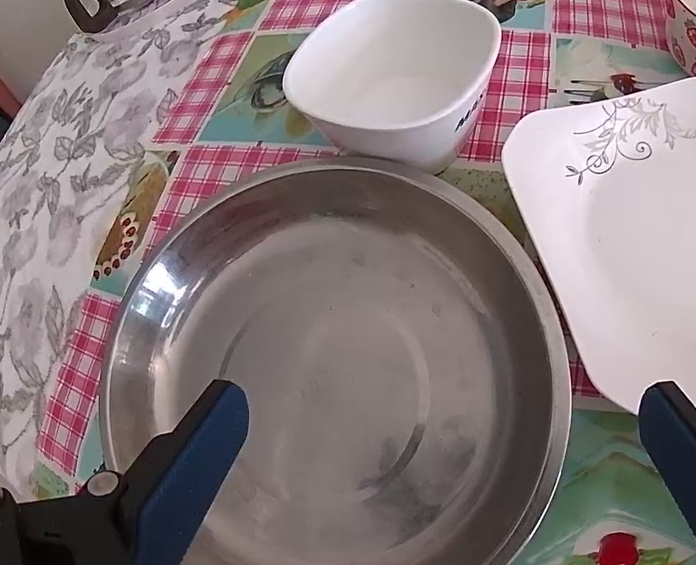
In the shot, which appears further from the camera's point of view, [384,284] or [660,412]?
[384,284]

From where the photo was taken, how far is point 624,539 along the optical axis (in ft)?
0.518

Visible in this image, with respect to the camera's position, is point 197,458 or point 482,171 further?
point 482,171

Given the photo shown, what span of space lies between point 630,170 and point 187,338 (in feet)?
0.889

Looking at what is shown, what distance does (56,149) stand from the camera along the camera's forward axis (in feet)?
1.307

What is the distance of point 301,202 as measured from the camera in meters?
0.254

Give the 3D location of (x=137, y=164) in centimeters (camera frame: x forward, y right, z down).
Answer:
(33.9, -17.3, -9.0)

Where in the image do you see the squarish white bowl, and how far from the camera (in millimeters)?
[394, 78], 288 millimeters

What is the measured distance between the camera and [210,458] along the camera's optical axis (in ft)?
0.305

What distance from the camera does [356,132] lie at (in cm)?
21.0

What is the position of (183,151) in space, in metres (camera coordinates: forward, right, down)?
(0.326, -0.128, -0.095)

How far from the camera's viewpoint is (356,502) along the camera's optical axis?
20.4 centimetres

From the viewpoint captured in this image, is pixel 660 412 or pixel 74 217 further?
pixel 74 217

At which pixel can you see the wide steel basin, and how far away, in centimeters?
[336,383], 22.8 centimeters

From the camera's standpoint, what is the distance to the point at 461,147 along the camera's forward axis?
0.247 metres

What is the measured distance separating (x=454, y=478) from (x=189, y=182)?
25.4 cm

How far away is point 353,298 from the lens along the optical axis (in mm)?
242

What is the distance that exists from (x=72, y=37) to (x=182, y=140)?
41.5 cm

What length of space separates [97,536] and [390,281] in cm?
19.4
